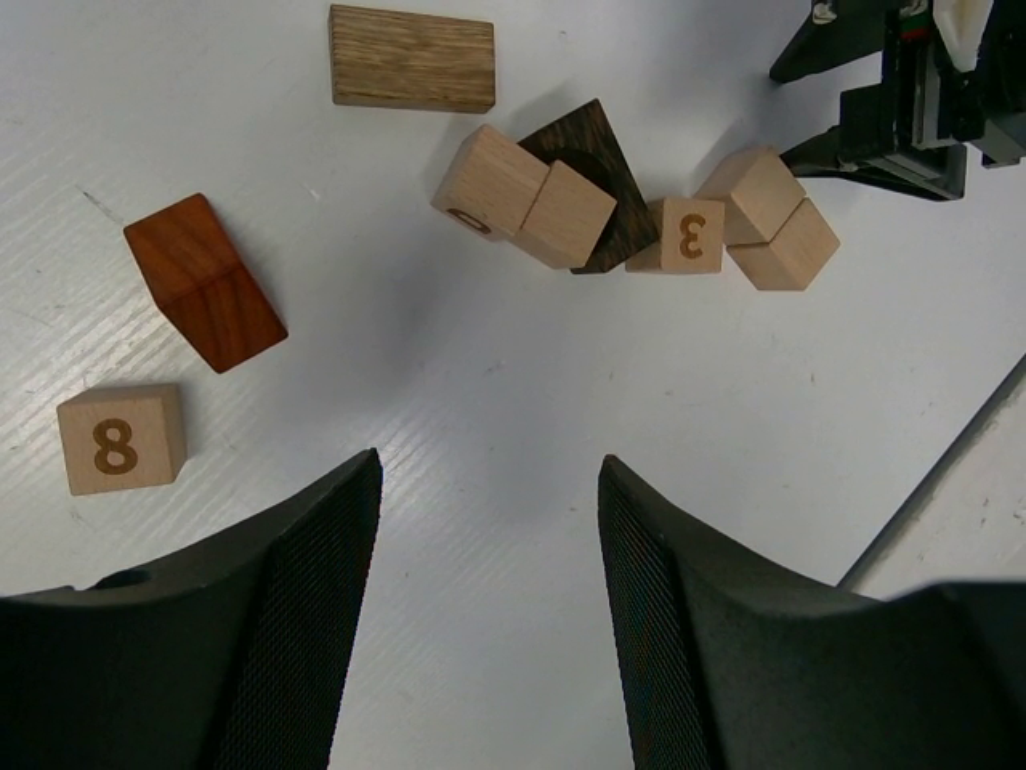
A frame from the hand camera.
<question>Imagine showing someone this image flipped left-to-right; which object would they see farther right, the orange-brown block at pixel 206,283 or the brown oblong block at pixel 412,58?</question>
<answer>The orange-brown block.</answer>
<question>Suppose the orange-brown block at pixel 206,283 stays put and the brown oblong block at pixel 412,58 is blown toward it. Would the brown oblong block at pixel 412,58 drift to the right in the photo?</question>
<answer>No.</answer>
